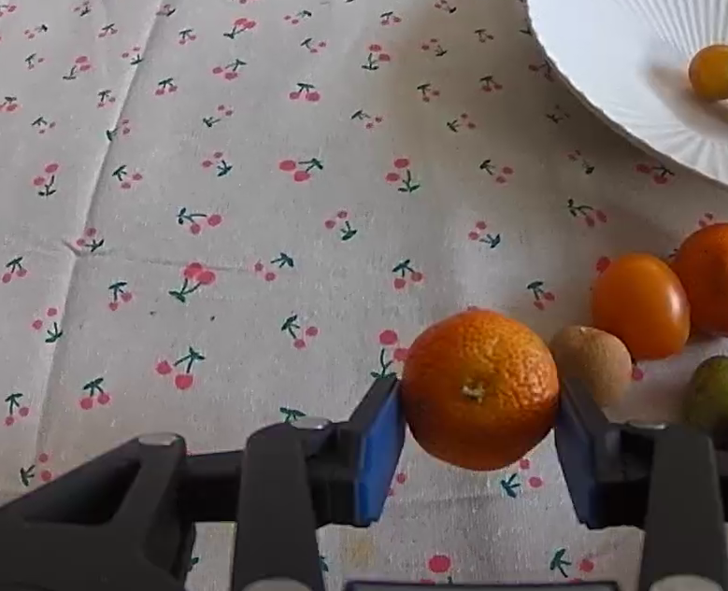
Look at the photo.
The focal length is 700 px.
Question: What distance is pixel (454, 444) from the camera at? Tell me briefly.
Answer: Looks like 14.1 centimeters.

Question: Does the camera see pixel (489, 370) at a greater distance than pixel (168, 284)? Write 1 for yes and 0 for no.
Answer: 0

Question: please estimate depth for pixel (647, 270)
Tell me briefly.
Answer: 22.1 centimeters or so.

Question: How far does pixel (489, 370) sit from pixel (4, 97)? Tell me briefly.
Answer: I'd say 29.6 centimeters.

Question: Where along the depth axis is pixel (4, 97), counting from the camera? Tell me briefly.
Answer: I'd say 31.2 centimeters.

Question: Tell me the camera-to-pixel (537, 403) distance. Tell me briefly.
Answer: About 13.7 centimeters.

